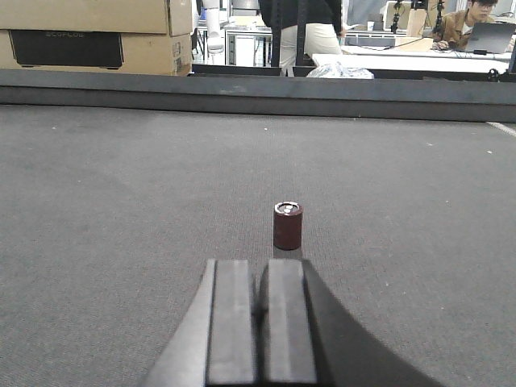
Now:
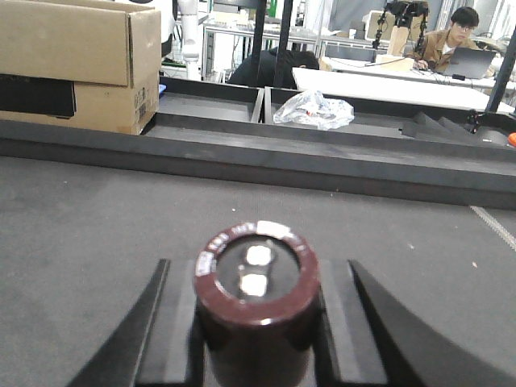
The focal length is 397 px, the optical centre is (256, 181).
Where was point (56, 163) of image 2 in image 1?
[108, 108]
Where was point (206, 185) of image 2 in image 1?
[240, 117]
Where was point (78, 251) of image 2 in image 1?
[138, 151]
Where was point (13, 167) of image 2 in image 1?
[73, 111]
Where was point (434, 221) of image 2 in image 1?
[452, 131]
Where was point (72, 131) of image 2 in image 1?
[122, 76]
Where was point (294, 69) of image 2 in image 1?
[314, 55]
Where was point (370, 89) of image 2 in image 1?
[390, 64]
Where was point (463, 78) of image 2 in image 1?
[484, 53]
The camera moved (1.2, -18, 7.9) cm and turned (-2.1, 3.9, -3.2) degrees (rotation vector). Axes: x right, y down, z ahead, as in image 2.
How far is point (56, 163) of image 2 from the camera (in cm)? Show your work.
Match in image 1: (108, 108)
Lens distortion: small
With the camera's turn undone = (108, 108) rotated by (2.1, -3.9, 3.2) degrees = (80, 81)
Shift in y = 81 - 163 = -82 px
Pixels from centre = 81 - 181 = -100 px
Depth = (focal length * move down - pixels from centre * move ahead) / shift = (397 * (-18) - (-100) * 7.9) / (-82) = (-7146 - (-790)) / (-82) = -6356 / (-82) = 77.5 cm
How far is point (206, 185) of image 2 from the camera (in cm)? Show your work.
Match in image 1: (240, 117)
Lens distortion: small
With the camera's turn undone = (240, 117) rotated by (2.1, -3.9, 3.2) degrees = (217, 100)
Shift in y = 100 - 185 = -85 px
Pixels from centre = 100 - 181 = -81 px
Depth = (focal length * move down - pixels from centre * move ahead) / shift = (397 * (-18) - (-81) * 7.9) / (-85) = (-7146 - (-639.9)) / (-85) = -6506.1 / (-85) = 76.5 cm
